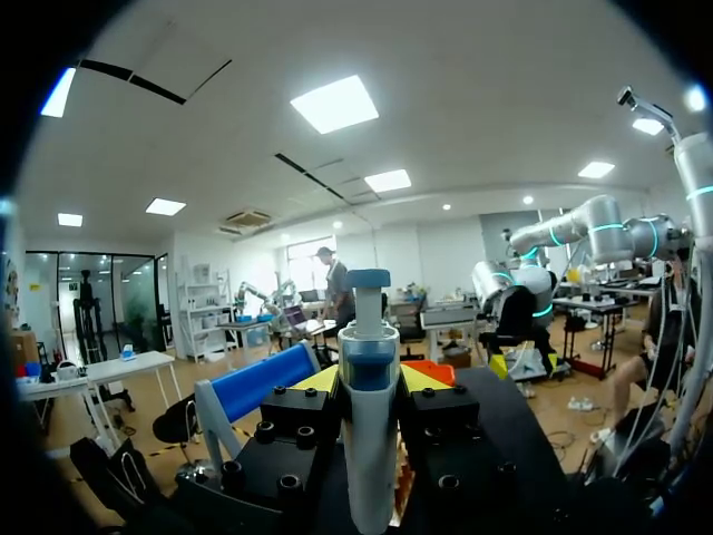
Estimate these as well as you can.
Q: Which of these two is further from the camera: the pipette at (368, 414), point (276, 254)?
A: Point (276, 254)
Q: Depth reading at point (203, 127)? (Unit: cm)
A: Approx. 140 cm
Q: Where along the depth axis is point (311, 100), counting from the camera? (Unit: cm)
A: Approx. 143 cm
